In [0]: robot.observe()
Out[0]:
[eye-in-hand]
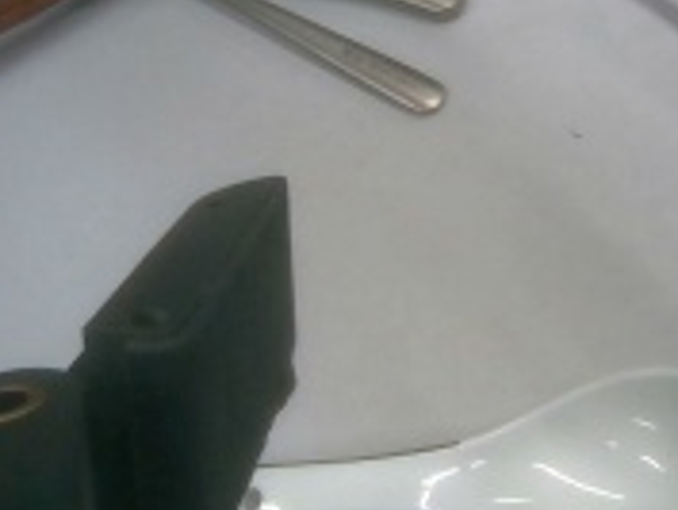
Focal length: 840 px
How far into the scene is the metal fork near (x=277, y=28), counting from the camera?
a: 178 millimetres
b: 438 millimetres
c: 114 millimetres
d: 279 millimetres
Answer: d
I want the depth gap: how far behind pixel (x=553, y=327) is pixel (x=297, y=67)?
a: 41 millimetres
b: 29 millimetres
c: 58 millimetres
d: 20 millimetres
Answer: c
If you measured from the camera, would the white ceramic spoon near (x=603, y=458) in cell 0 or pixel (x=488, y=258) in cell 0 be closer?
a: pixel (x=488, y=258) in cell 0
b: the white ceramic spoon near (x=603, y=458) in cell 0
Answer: b
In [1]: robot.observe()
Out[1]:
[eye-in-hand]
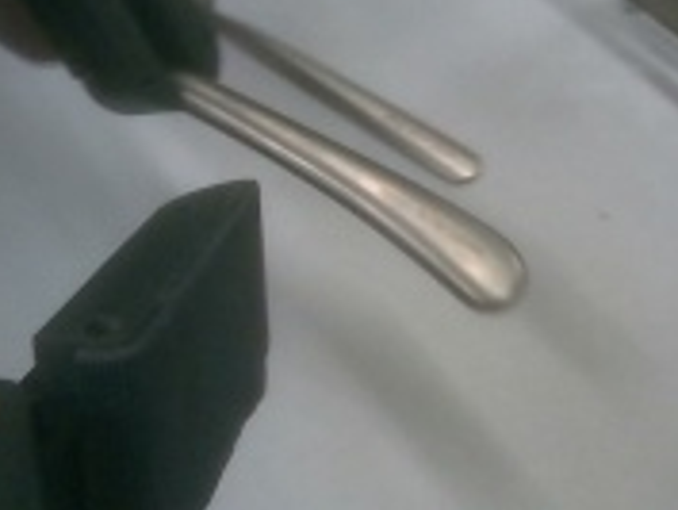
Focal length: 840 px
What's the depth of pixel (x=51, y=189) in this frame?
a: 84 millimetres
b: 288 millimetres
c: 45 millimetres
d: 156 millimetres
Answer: b
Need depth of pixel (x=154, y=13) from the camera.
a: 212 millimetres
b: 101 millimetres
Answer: a
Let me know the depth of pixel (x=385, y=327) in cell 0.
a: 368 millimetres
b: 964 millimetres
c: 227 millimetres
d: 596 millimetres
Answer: c
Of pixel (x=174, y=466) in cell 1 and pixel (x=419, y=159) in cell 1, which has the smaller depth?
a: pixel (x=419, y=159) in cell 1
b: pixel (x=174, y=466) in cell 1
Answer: b
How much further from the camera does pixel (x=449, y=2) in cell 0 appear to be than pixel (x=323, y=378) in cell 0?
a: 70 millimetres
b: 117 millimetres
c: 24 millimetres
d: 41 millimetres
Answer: d
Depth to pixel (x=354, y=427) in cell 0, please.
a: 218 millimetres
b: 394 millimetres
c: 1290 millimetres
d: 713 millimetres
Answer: a
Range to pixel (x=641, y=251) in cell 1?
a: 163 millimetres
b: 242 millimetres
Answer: b
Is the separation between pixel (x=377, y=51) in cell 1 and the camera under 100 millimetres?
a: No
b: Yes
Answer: a
